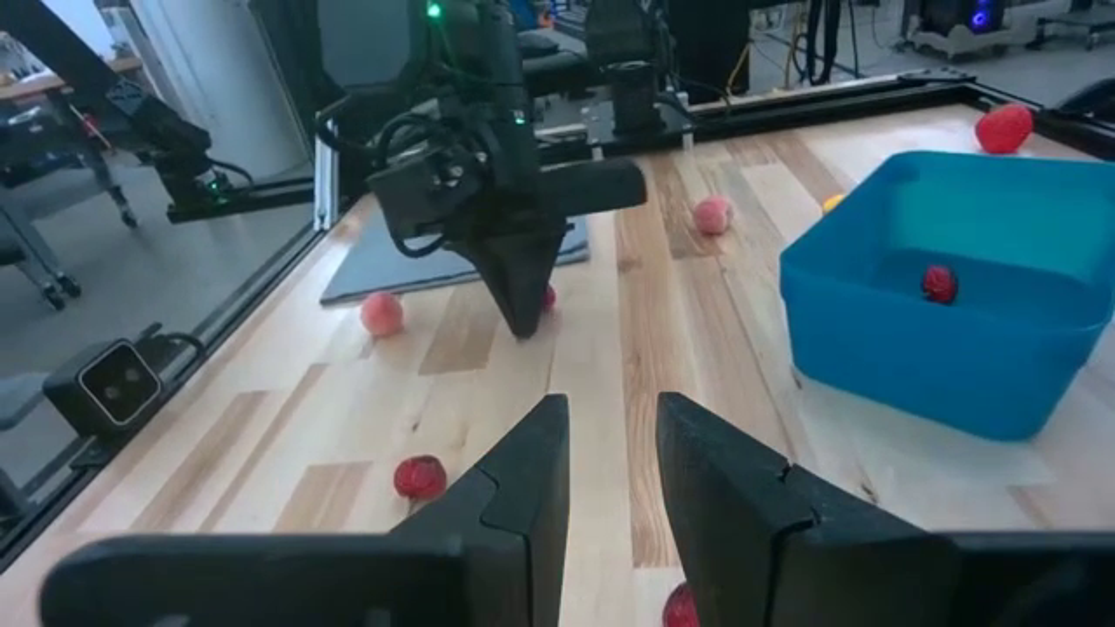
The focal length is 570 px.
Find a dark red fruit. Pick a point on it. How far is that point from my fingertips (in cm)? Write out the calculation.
Where the fingertips would meet: pixel (614, 412), depth: about 10.9 cm
Dark red fruit: pixel (420, 472), depth: about 26.8 cm
Ahead = object depth - fingertip depth = 26.8 - 10.9 = 15.9 cm
Right of the fingertips: about -7.6 cm
Down from the fingertips: about 5.6 cm
Distance = sqrt(ahead^2 + right^2 + down^2) = sqrt(15.9^2 + (-7.6)^2 + 5.6^2) = 18.5 cm
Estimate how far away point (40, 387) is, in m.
0.335
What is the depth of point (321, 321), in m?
0.452
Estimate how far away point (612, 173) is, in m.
0.298
